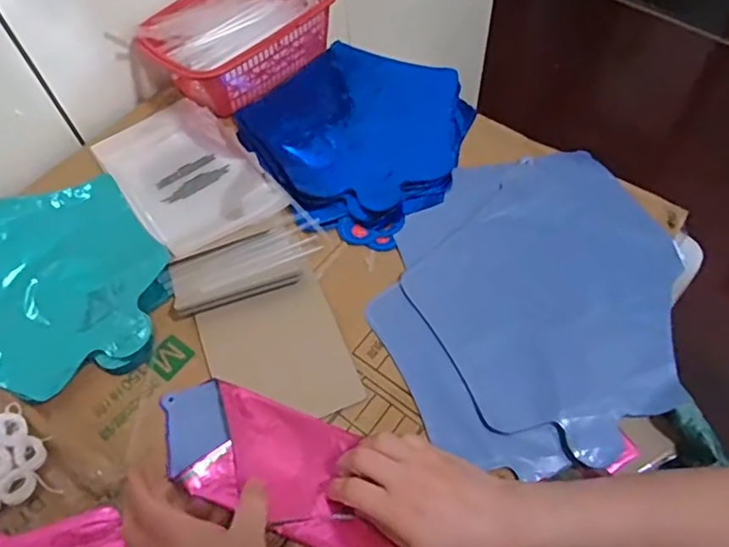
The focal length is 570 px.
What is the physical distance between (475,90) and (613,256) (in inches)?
39.69

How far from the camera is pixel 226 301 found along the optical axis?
0.515 metres

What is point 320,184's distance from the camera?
0.577m

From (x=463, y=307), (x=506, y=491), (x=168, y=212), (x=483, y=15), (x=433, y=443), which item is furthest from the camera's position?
(x=483, y=15)

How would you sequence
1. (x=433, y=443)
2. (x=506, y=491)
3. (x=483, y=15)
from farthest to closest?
(x=483, y=15) > (x=433, y=443) > (x=506, y=491)

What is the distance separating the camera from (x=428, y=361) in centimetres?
48.2

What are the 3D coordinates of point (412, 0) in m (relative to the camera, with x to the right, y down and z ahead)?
(0.111, -0.628, 1.314)

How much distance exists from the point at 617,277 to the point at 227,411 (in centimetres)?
36.6

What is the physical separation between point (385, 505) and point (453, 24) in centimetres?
123.4

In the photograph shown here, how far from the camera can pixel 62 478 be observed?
443 millimetres

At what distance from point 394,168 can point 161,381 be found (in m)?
0.302

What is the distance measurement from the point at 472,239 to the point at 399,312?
4.25 inches

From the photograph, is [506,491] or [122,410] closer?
[506,491]

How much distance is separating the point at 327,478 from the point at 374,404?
69 millimetres

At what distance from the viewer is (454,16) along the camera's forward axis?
134.0 centimetres

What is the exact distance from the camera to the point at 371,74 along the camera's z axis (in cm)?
66.4

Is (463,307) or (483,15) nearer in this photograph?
(463,307)

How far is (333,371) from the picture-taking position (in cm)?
48.1

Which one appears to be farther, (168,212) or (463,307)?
(168,212)

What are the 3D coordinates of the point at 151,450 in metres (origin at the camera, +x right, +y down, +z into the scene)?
(-0.166, 0.138, 0.447)

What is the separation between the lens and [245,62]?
614 mm

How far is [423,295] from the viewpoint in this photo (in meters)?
0.512

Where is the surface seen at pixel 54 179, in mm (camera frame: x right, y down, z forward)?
(-334, -101, 615)
